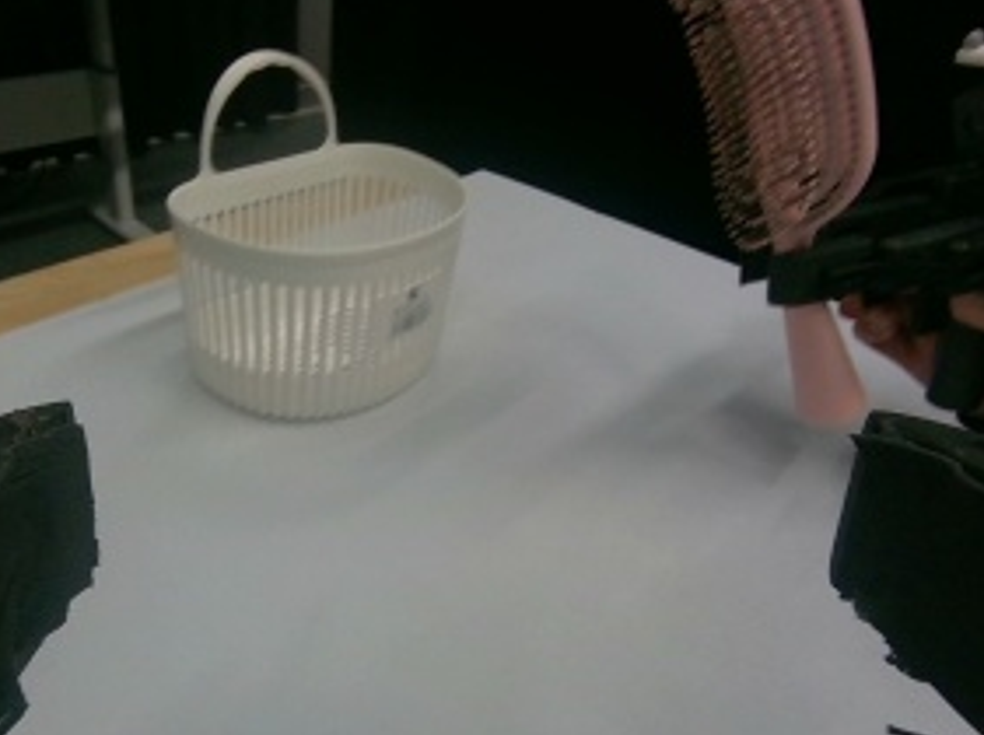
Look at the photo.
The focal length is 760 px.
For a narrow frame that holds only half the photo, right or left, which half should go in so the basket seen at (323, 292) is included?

Left.

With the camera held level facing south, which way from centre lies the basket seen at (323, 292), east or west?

East.

